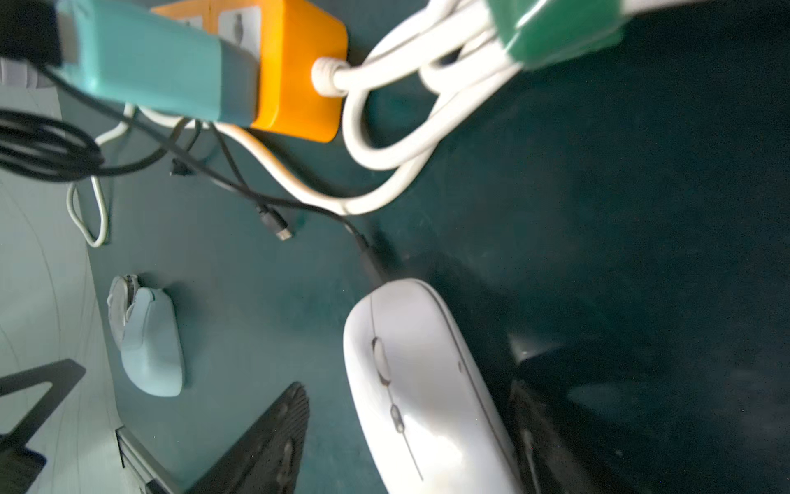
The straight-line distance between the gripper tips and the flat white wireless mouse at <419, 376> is 1.5 centimetres.
